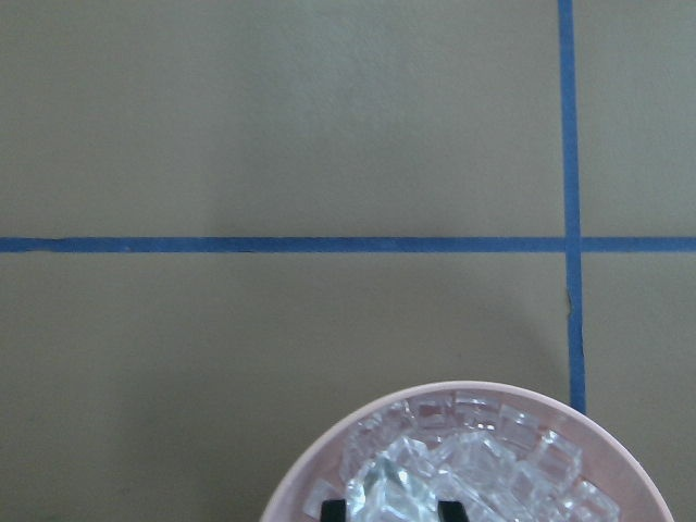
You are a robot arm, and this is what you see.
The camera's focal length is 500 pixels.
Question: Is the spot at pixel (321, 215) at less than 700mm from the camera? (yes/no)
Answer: yes

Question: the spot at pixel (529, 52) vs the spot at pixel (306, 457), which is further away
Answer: spot at pixel (529, 52)

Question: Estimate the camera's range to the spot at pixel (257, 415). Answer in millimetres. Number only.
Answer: 320

